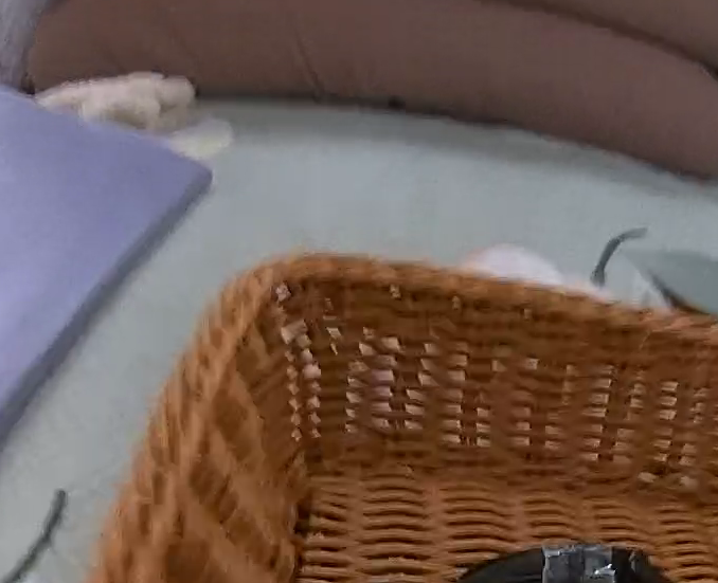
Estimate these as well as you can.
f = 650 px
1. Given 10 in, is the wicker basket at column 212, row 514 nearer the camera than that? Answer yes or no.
yes
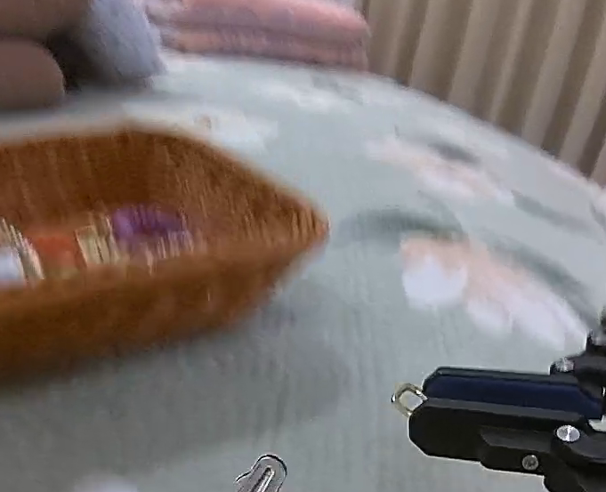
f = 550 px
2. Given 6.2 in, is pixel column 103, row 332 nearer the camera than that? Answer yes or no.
no
